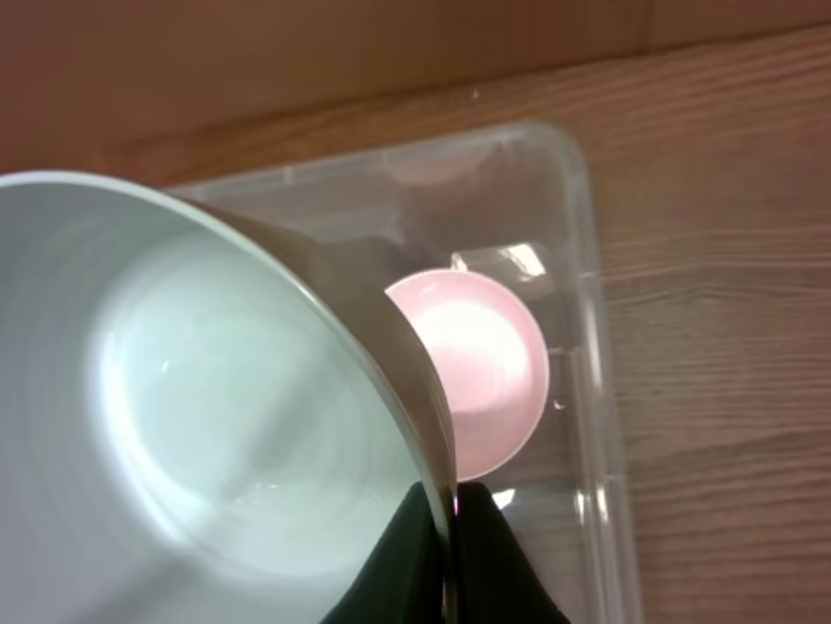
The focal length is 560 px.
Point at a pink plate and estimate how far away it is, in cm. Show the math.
Location: (475, 323)
Edge pixels: (447, 269), (517, 450)
Size in the image = √((517 − 447)² + (450 − 269)²) = 194 px
True size ≈ 11.0 cm
Depth = focal length × true size ÷ size in the image = 560 × 11.0 ÷ 194 = 31.8 cm
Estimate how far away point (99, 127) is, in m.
0.45
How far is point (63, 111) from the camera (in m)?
0.43
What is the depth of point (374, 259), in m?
0.35
